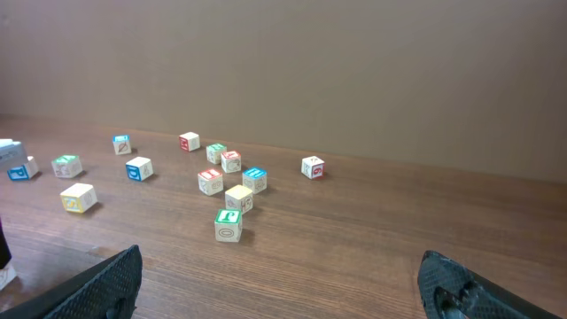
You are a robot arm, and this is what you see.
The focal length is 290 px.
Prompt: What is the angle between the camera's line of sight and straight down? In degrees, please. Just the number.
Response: 65

